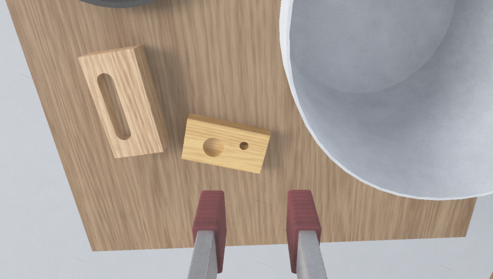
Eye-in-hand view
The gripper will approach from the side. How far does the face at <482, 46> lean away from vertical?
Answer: 10 degrees.
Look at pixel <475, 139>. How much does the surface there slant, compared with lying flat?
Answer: 86 degrees.
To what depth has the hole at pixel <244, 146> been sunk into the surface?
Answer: 0.9 cm.
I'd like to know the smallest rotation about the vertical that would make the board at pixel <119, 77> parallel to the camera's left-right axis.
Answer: 81 degrees.
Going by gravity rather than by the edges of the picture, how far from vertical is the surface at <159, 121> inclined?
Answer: 0 degrees.
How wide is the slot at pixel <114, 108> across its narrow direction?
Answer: 1.2 cm.
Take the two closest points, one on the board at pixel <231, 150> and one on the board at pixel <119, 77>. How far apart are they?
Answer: 1.3 cm.
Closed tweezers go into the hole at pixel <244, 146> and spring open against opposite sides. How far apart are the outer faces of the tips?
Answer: 0.7 cm.
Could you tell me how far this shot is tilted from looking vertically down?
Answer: 25 degrees.
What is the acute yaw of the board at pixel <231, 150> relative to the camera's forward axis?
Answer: 79 degrees.
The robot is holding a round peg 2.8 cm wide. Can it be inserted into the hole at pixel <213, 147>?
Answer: No.
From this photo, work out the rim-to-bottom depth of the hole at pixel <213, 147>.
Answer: 0.6 cm.
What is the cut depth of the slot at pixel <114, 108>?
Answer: 0.7 cm.
